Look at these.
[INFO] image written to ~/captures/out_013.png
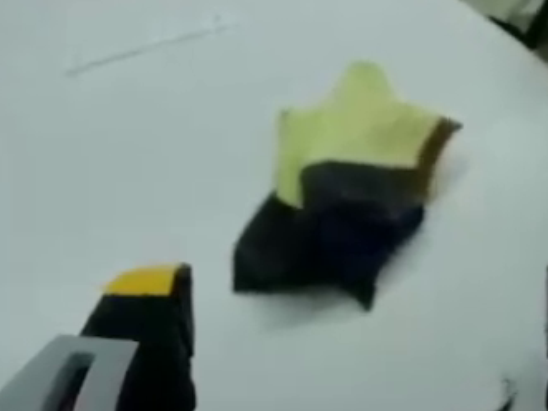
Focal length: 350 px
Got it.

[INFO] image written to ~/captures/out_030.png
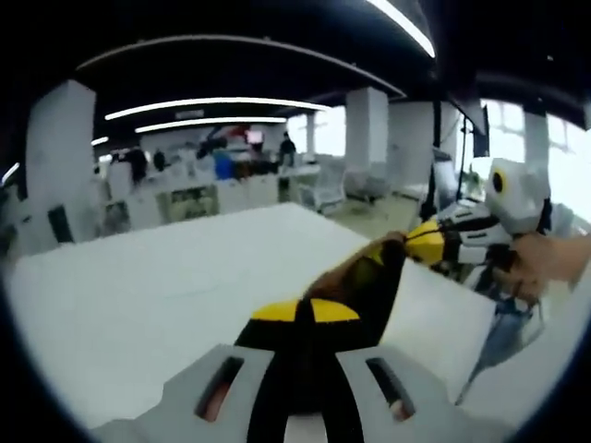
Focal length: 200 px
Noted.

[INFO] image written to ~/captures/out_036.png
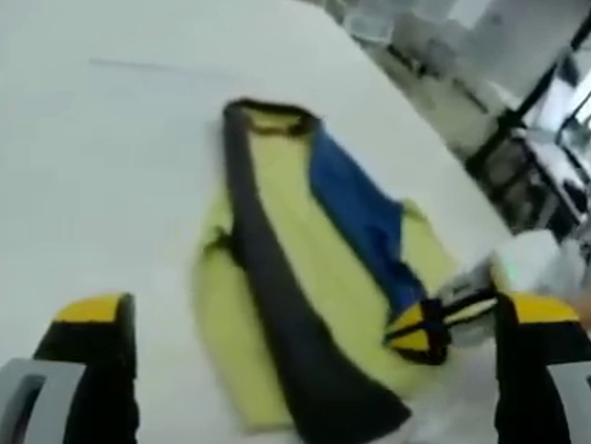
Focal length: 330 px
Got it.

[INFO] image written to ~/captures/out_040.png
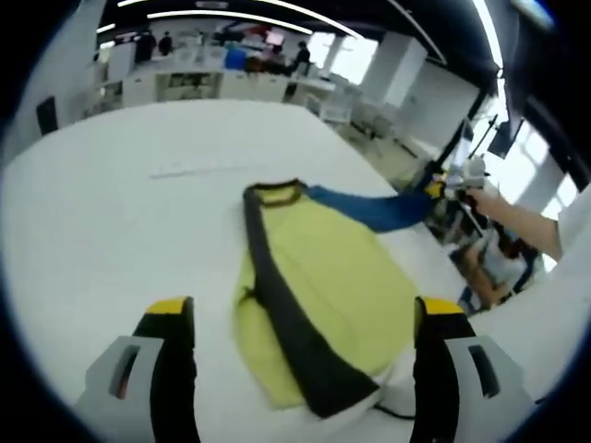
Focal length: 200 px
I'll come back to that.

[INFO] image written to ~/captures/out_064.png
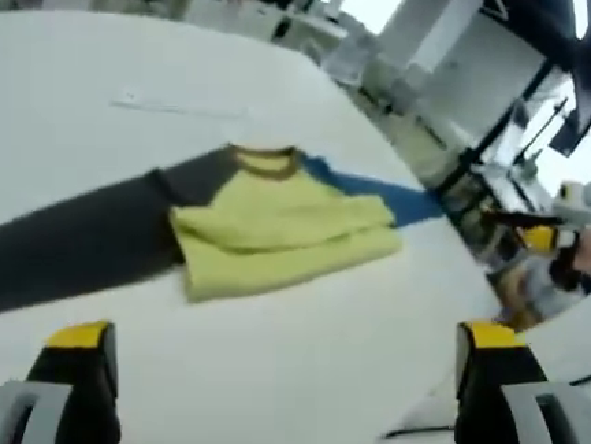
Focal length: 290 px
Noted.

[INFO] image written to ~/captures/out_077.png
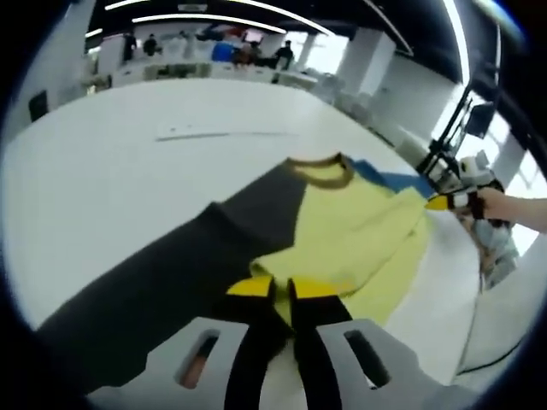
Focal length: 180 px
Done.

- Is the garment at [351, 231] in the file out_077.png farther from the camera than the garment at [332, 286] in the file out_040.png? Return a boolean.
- false
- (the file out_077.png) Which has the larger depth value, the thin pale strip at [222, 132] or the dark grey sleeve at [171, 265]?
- the thin pale strip
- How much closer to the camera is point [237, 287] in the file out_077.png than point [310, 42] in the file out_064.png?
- 188.4 cm
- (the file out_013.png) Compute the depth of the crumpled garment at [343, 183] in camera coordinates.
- 23.3 cm
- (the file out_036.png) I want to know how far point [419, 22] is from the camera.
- 283.6 cm
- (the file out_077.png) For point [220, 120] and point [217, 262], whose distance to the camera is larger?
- point [220, 120]
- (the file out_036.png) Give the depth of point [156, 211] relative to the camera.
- 30.2 cm
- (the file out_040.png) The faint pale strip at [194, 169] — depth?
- 40.3 cm
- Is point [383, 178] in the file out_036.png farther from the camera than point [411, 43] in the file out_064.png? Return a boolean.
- false
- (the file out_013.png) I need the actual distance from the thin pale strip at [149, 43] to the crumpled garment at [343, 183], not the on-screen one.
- 38.7 cm
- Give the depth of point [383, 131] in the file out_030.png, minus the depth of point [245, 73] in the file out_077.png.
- 219.7 cm
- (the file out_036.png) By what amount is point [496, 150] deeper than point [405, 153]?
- 19.1 cm
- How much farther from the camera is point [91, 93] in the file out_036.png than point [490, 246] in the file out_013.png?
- 5.0 cm
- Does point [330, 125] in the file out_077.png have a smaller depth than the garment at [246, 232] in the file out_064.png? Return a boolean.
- false
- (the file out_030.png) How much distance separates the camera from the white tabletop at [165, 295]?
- 40.5 cm
